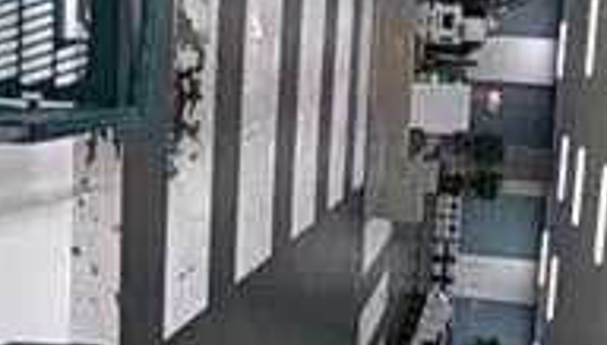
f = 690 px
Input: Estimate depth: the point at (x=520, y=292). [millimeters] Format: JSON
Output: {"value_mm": 15088}
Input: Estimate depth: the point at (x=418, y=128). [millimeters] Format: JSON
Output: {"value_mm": 9218}
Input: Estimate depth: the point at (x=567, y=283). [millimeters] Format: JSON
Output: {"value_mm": 10567}
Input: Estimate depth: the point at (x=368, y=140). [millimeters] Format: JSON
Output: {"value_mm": 6689}
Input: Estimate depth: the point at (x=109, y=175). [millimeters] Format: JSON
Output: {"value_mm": 2208}
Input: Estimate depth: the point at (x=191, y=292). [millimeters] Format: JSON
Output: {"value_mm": 2905}
